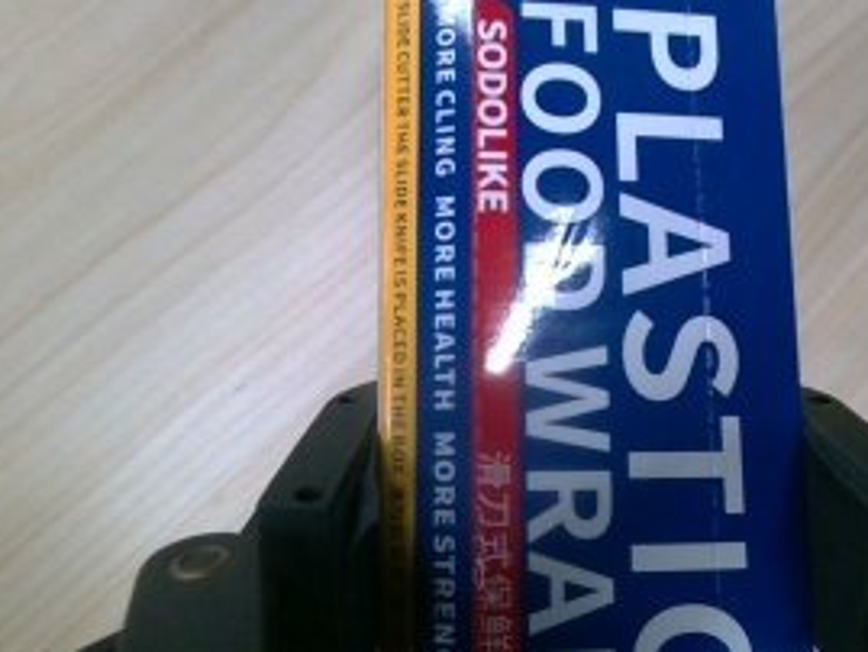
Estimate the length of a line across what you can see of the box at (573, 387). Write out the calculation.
Physical size ≈ 5.2 cm
Edge pixels: (382, 387), (798, 387)
Size in pixels = 798 - 382 = 416 px
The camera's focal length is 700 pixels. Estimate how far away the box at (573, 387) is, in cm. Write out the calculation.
Depth = focal length · physical size / size in pixels = 700 · 5.2 / 416 = 8.8 cm
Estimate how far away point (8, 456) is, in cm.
21.7
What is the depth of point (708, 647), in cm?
8.3
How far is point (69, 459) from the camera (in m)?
0.219
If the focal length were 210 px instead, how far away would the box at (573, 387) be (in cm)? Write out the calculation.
Depth = focal length · physical size / size in pixels = 210 · 5.2 / 416 = 2.6 cm
